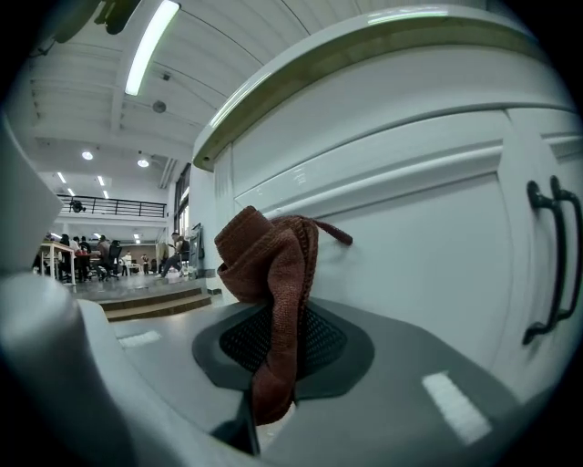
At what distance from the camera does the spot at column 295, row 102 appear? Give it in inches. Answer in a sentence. The z-distance from the camera to the spot at column 295, row 102 is 4.6 in.
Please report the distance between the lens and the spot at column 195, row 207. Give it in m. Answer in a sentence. The range from the camera to the spot at column 195, row 207 is 2.947 m.
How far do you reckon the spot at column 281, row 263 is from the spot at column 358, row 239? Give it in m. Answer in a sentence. Taking depth into account, the spot at column 281, row 263 and the spot at column 358, row 239 are 0.056 m apart.
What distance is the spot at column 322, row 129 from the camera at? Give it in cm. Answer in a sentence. Seen from the camera, the spot at column 322, row 129 lies at a depth of 10.2 cm.
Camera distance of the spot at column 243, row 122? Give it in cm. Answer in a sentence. The camera sees the spot at column 243, row 122 at a depth of 14.8 cm.
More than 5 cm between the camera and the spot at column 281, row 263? Yes.
